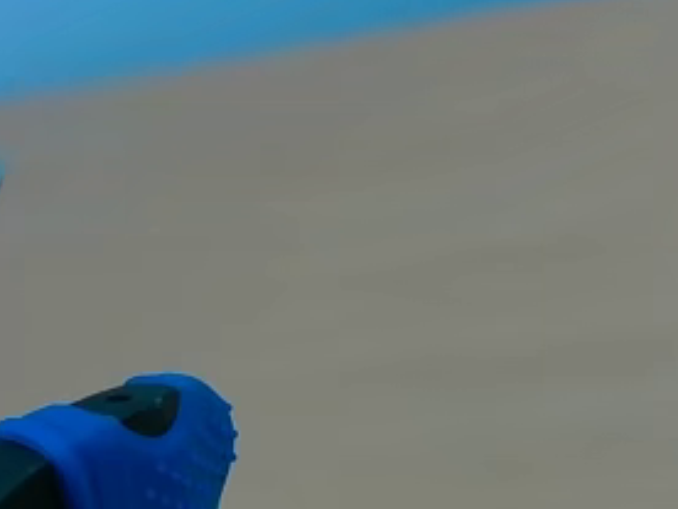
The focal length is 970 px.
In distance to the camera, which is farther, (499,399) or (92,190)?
(92,190)

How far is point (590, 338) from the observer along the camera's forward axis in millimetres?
327

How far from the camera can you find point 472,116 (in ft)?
1.491

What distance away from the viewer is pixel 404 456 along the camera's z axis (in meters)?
0.314

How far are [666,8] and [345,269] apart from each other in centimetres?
22.0

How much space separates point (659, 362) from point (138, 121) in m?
0.333

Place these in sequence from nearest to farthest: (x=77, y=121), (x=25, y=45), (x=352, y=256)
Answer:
(x=352, y=256)
(x=77, y=121)
(x=25, y=45)

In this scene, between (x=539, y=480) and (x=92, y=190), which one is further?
(x=92, y=190)

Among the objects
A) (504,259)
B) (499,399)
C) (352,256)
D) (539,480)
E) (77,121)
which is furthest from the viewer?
(77,121)

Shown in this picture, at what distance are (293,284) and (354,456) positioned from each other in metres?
0.100

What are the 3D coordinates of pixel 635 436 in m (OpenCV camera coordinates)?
(0.092, 0.056, 0.289)

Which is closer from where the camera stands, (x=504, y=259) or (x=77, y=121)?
(x=504, y=259)

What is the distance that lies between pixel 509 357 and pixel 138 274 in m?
0.181

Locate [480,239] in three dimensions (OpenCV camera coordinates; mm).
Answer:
(56, -6, 386)

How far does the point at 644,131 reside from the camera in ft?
1.335

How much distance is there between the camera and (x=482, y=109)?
0.458 m

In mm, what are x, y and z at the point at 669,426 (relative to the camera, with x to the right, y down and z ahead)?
(103, 53, 288)

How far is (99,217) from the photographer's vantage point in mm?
484

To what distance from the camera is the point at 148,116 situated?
1.789 feet

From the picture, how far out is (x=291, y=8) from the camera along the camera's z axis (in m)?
0.751

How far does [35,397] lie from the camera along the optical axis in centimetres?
39.6

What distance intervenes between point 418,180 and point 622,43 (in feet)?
0.422

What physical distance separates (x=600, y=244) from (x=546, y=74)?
5.16 inches
